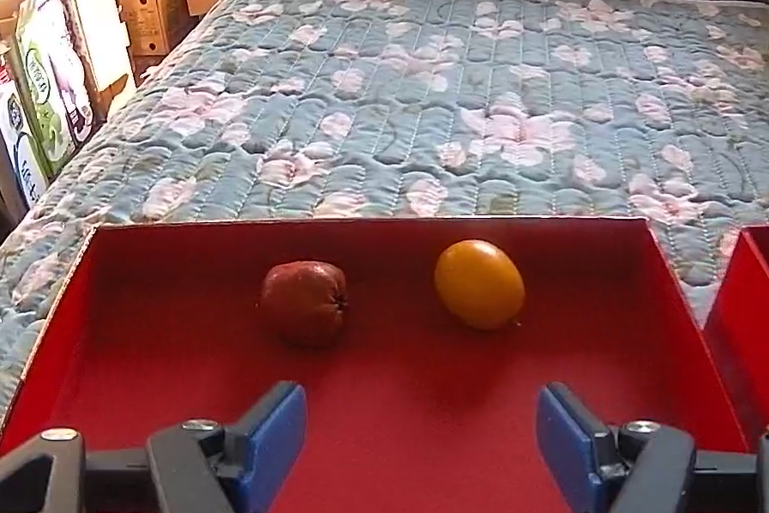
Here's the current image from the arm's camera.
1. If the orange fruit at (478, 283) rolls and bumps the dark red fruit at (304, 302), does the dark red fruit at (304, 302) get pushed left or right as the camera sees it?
Left.
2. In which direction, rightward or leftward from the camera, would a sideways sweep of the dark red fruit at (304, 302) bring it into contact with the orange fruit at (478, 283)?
Rightward.
